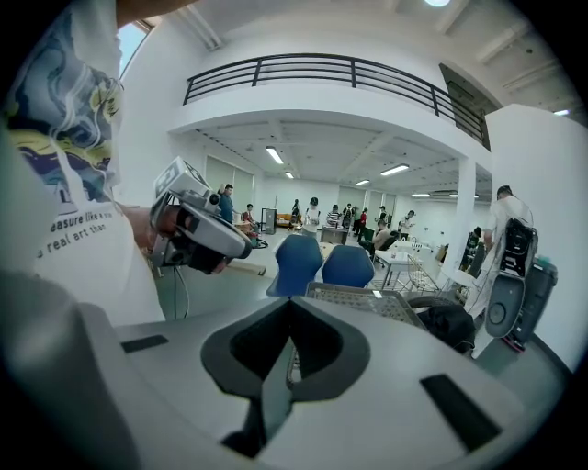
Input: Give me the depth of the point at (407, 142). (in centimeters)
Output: 203.2 centimeters
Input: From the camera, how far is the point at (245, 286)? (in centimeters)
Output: 186.1 centimeters
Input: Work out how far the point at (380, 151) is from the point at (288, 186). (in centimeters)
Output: 363.8 centimeters
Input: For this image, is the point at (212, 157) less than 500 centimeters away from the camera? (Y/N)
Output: Y
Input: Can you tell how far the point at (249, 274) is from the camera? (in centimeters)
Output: 216.3 centimeters
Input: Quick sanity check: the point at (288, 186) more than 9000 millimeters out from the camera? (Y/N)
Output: N
